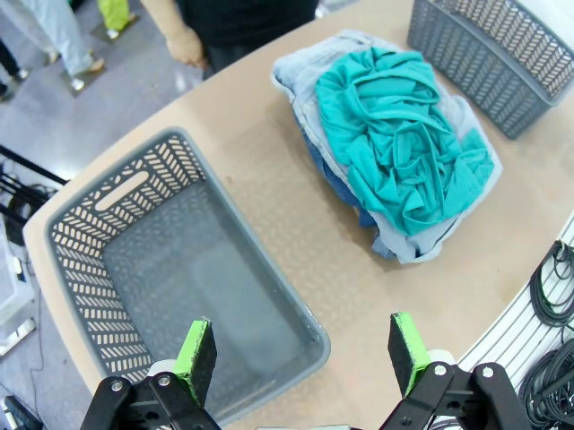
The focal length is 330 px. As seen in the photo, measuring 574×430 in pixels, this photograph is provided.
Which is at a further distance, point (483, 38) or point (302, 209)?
point (483, 38)

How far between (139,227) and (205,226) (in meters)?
0.103

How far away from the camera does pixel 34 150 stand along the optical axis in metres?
1.557

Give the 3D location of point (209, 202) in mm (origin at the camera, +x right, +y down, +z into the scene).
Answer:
(-108, -19, 453)

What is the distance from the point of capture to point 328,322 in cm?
40.2

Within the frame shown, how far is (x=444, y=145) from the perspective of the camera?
1.094ft

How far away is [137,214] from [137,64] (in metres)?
1.686

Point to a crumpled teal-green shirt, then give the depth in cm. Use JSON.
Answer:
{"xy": [395, 142], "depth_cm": 31.6}

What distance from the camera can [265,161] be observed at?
47.2 centimetres

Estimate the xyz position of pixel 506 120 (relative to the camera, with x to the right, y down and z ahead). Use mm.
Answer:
(366, -159, 442)

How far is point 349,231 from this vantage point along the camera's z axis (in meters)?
0.435

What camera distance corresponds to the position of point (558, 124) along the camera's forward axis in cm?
46.9

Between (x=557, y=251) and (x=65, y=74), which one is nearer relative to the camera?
(x=557, y=251)

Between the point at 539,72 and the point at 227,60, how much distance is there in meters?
0.710

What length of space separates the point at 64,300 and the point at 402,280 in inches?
20.00

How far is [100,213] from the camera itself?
37.9 cm

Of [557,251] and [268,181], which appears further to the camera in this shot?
[557,251]

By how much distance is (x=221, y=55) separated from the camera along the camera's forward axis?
71.0cm
